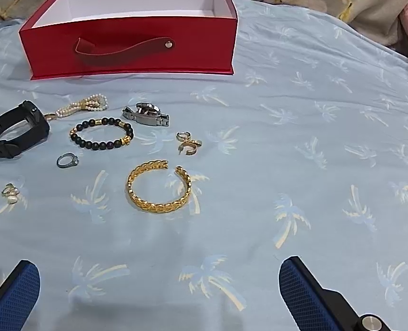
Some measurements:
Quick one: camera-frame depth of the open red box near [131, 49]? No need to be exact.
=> 370 mm
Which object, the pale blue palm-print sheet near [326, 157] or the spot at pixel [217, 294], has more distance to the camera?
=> The pale blue palm-print sheet near [326, 157]
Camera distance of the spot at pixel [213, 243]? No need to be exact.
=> 235 mm
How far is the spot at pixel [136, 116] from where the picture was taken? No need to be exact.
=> 332 mm
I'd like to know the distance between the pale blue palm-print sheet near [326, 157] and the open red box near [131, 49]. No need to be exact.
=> 283 mm
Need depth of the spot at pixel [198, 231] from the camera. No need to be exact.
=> 241 mm
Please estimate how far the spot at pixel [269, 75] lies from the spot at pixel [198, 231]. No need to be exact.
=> 309 mm
